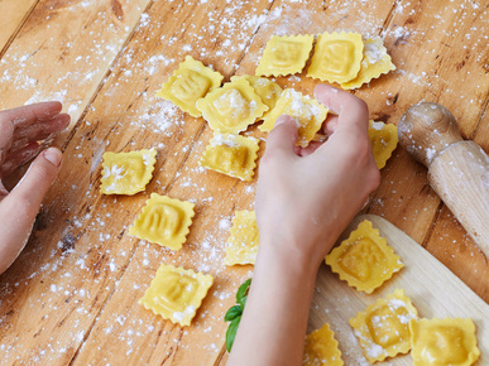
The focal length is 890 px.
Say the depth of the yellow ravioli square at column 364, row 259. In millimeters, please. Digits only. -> 675
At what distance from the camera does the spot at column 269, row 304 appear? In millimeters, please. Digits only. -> 632
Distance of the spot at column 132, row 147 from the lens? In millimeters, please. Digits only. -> 772
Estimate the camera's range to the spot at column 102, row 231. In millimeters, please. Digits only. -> 741
